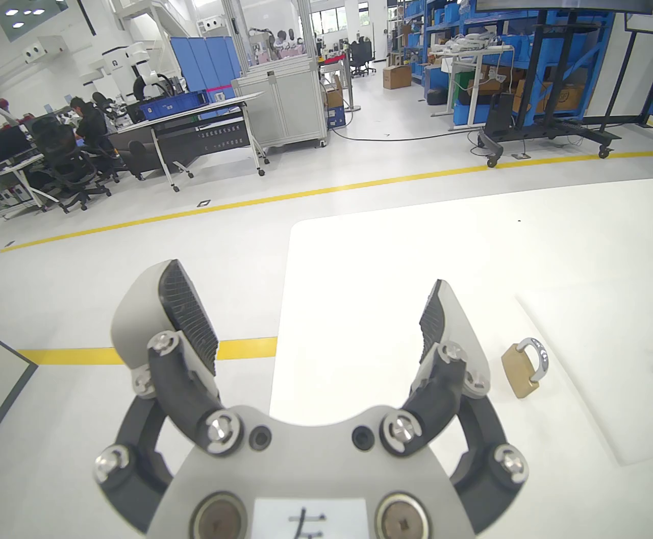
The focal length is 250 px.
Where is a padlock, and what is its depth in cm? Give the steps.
Pixel: (523, 371)
Endpoints: (516, 343), (537, 387)
Apparent span = sqrt((537 - 516)^2 + (387 - 343)^2) = 49 px
True span: about 4.2 cm
Depth = focal length * true span / apparent span = 250 * 4.2 / 49 = 21.4 cm
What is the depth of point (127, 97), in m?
3.01
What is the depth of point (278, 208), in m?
2.10
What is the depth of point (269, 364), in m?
1.12
